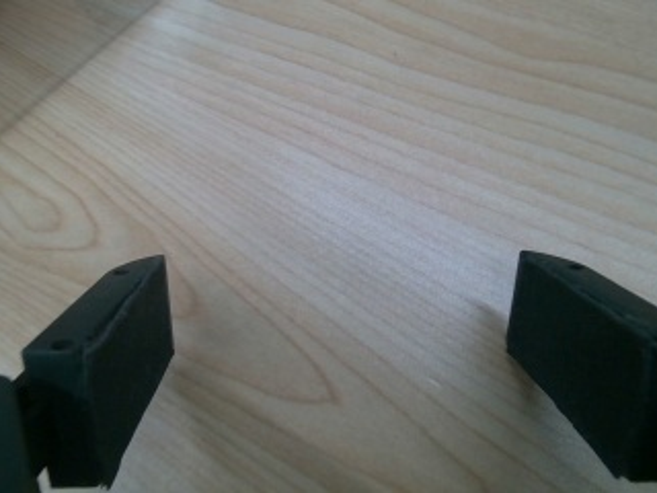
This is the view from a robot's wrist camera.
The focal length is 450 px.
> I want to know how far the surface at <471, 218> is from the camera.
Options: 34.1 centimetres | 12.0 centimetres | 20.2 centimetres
12.0 centimetres
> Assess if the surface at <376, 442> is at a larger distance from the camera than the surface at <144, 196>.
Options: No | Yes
No
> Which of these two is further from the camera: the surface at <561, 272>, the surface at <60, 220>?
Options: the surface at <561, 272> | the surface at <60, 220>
the surface at <60, 220>
